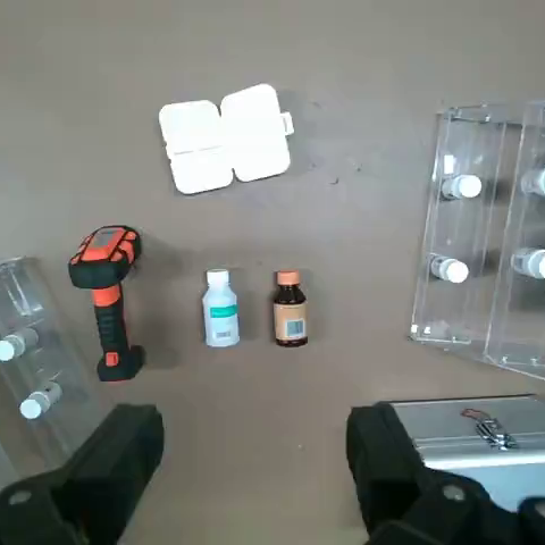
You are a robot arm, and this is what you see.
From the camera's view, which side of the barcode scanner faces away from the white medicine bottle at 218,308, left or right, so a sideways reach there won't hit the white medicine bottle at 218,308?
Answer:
Left.
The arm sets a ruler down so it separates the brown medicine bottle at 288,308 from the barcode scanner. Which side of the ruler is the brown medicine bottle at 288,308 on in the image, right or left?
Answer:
Right.
